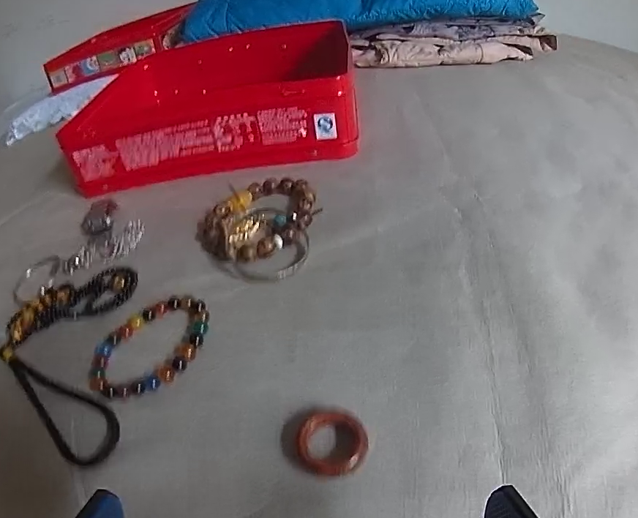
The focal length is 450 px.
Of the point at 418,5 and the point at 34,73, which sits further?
the point at 34,73

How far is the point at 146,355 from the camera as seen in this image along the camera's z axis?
0.219 meters

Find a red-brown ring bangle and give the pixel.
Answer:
(326,439)

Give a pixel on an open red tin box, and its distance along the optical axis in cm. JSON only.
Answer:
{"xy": [224, 113], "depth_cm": 32.4}

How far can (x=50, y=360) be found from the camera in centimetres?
22.8

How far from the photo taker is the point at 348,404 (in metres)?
0.185

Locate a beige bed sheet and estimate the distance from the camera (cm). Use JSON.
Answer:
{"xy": [524, 340], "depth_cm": 20.1}

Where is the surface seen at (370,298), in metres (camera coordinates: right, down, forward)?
(0.027, 0.020, 0.231)

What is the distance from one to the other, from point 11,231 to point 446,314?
0.388 metres

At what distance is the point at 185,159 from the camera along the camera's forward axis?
34.9cm

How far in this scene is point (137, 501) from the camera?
15.8 cm

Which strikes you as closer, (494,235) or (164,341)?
(164,341)

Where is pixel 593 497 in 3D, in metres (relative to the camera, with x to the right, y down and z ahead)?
(0.114, 0.089, 0.138)

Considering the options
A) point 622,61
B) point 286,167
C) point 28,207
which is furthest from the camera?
point 622,61

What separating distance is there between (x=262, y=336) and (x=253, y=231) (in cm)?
8.8

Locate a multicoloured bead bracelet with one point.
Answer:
(151, 347)

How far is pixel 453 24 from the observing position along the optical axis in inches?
20.65

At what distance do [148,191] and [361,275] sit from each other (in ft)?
0.685

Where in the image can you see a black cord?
(45, 314)

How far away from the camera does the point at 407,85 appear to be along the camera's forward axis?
0.461 m

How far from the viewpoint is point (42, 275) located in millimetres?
294

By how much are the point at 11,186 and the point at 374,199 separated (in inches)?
16.97
